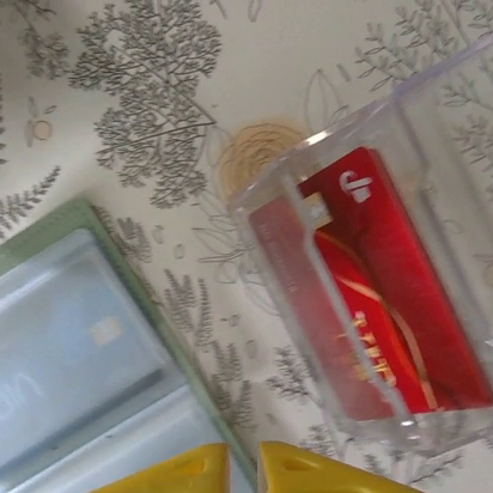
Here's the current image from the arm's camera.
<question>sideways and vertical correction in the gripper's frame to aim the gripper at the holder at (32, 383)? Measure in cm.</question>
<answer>Shift 7.9 cm to the left and 3.6 cm down.</answer>
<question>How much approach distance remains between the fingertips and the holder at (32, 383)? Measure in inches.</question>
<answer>3.0 in or so.</answer>
